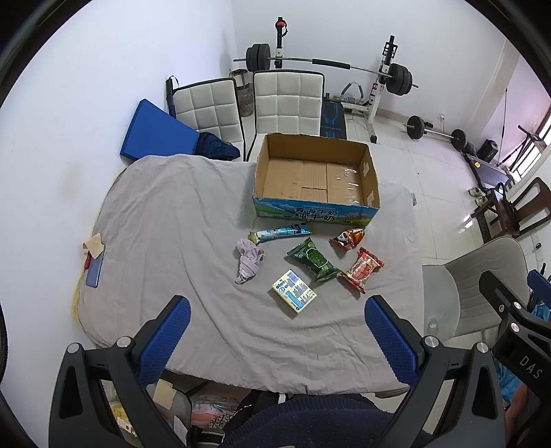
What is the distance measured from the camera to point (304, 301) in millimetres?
472

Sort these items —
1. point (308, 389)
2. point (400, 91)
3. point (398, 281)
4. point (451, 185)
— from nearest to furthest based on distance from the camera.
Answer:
point (308, 389), point (398, 281), point (400, 91), point (451, 185)

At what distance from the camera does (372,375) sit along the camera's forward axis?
0.412 meters

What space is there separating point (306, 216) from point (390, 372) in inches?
19.39

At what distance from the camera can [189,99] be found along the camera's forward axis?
0.897m

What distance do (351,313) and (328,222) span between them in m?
0.256

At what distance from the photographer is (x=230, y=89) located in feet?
2.924

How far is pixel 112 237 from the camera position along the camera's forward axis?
1.840 ft

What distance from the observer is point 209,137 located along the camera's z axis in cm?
105.6

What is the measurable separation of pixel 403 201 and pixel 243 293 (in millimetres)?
586

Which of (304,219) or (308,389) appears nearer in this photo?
(308,389)

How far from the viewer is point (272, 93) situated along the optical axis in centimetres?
96.9

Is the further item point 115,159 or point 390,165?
point 390,165

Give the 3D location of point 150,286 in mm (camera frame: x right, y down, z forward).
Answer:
(-358, 144, 503)

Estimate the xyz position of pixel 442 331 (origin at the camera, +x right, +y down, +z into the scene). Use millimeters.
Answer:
(751, 436, 661)

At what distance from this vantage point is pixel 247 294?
500mm

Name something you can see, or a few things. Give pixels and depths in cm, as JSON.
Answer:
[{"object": "flat white-and-blue printed packet", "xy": [293, 291], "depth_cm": 48.2}, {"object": "dark green snack bag", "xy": [313, 259], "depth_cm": 51.8}, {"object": "long pale blue tube-shaped wrapper", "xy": [280, 233], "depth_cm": 56.4}, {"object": "grey-sheeted bench", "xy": [165, 213], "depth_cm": 60.2}, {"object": "red-orange snack bag", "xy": [361, 269], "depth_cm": 51.6}, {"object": "crumpled lilac cloth", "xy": [248, 261], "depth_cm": 52.6}]

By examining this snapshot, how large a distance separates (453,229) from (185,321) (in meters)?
2.022
